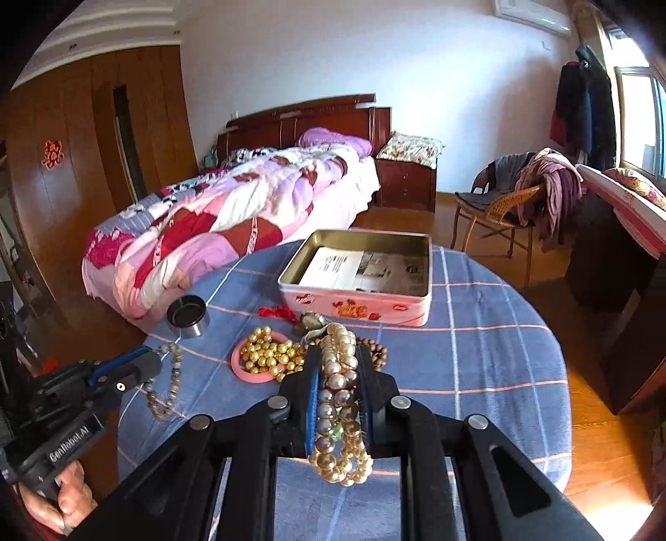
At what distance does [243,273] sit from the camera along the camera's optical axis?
1.414 ft

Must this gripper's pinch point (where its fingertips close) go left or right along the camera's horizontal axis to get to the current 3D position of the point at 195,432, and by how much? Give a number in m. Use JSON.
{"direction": "left", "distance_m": 0.044}

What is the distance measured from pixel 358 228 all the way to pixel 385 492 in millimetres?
1865

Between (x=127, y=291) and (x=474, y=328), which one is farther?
(x=127, y=291)

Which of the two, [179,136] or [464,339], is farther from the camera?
[179,136]

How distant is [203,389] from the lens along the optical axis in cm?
25.5

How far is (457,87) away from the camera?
156.5 cm

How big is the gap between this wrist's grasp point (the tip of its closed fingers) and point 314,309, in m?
0.215

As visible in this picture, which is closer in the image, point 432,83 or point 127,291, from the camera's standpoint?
point 127,291

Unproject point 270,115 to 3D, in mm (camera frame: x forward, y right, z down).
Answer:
(2215, -694, -1826)

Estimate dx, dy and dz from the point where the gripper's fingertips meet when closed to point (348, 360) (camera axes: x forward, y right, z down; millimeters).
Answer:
(-25, 4, -6)

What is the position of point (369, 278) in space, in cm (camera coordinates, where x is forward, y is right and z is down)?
(39.0, 5.1, -1.3)

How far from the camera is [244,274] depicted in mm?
429

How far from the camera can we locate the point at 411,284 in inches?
14.40

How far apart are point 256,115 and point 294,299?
2833mm

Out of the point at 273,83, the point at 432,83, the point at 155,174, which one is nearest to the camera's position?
the point at 432,83

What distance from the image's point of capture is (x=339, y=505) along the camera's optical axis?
151 mm

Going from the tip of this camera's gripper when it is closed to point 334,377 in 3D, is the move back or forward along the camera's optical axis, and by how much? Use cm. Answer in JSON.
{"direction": "back", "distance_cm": 3.1}

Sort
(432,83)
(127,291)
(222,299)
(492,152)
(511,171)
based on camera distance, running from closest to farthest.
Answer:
(222,299) < (127,291) < (511,171) < (432,83) < (492,152)

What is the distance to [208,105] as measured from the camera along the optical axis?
240.9 centimetres

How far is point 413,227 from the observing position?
6.070ft

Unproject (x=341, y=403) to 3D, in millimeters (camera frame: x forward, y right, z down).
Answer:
(93, 2, 46)

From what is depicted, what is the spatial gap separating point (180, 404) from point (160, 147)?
3482 millimetres

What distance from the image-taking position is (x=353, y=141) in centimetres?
183.9

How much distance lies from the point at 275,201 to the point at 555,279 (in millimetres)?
1674

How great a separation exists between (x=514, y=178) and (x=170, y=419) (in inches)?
63.03

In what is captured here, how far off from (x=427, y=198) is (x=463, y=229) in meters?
0.495
